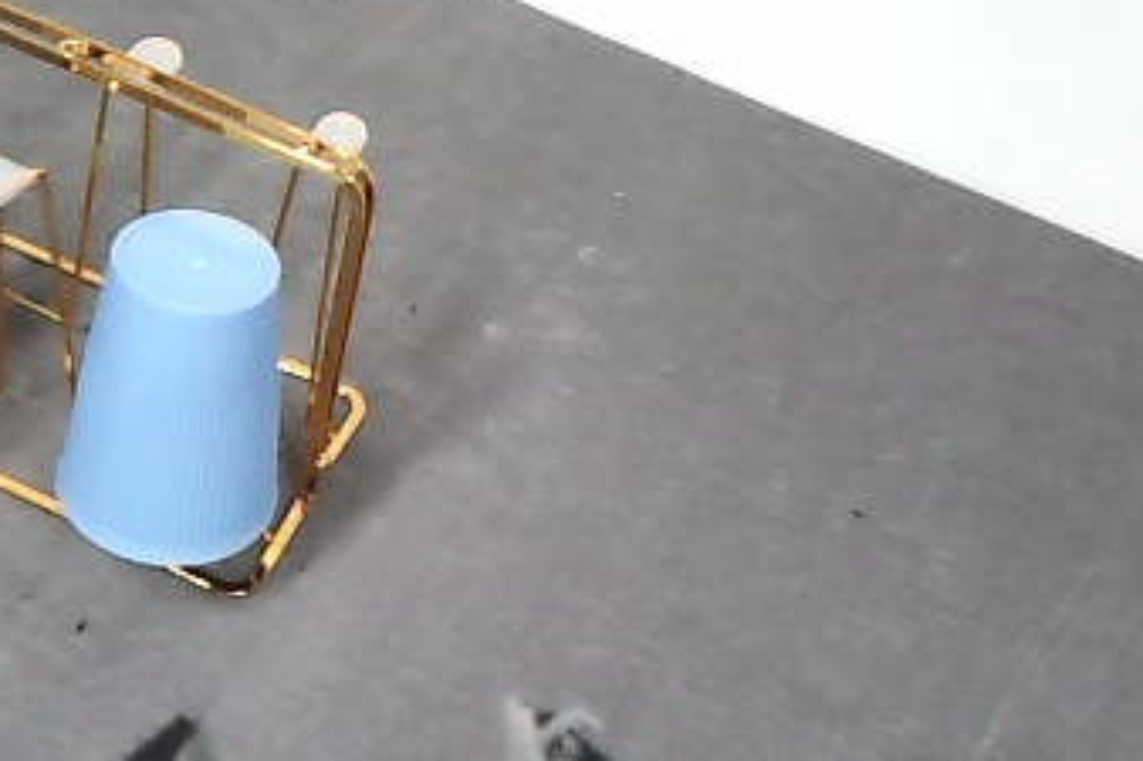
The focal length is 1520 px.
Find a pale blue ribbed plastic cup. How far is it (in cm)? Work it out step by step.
Position in the image: (170, 461)
Endpoints: (164, 564), (179, 212)
Apparent size = √((179 − 164)² + (564 − 212)²) = 352 px
Real size ≈ 12.6 cm
Depth = focal length × real size / apparent size = 1520 × 12.6 / 352 = 54.4 cm
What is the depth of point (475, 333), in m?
0.708
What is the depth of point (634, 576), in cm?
63.1
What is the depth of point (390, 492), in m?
0.638
